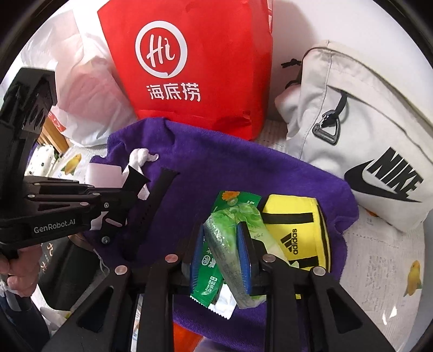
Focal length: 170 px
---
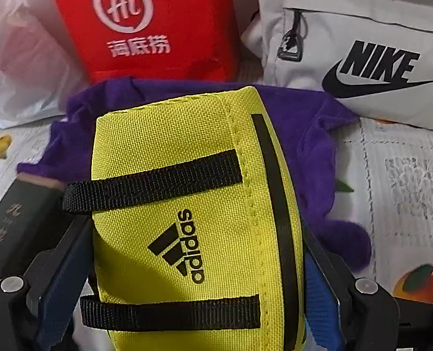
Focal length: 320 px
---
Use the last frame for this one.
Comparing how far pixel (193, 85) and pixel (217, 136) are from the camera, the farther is pixel (193, 85).
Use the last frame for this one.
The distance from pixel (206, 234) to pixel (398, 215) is 25.9 centimetres.
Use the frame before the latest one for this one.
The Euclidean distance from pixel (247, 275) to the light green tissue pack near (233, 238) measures 3.9 centimetres.
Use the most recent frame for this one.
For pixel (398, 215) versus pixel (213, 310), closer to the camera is pixel (213, 310).
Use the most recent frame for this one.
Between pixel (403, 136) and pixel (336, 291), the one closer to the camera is pixel (336, 291).
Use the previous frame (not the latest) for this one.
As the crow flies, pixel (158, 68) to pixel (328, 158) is 24.2 centimetres.
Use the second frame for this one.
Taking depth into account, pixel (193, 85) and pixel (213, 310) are 36.1 centimetres apart.
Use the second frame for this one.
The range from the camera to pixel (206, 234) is 10.1 centimetres.
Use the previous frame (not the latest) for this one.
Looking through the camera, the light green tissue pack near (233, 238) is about 10.8 centimetres away.
